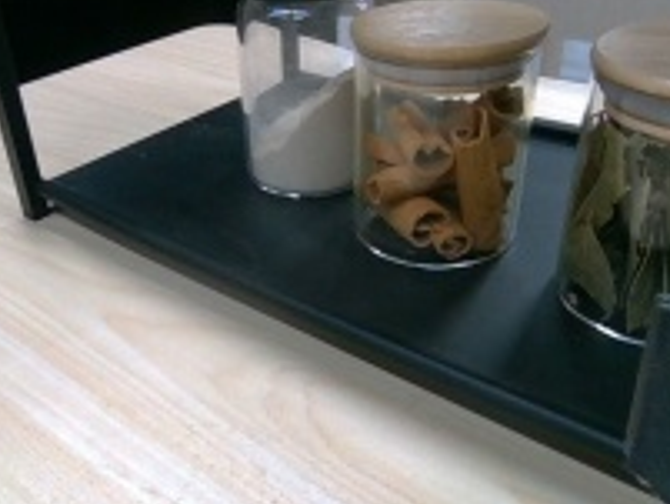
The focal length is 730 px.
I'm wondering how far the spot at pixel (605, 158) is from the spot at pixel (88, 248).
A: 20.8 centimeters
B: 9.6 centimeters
A
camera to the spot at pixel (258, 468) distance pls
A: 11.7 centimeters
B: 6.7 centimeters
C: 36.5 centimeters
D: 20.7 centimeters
D
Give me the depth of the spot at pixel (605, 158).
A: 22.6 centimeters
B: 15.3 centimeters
A
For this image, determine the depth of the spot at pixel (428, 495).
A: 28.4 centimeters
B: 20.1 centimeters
B
